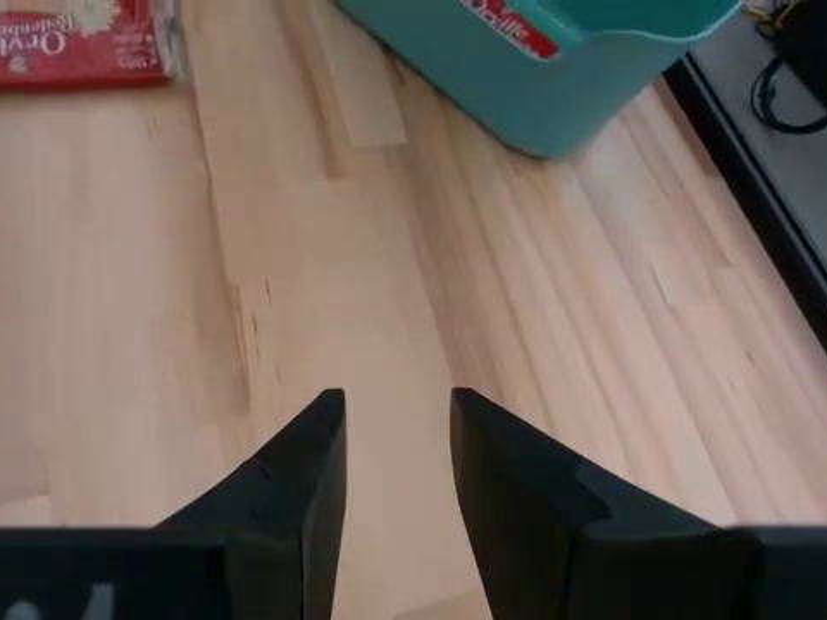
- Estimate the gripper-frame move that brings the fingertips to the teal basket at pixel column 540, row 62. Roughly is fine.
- Right 10cm, up 8cm and forward 26cm.
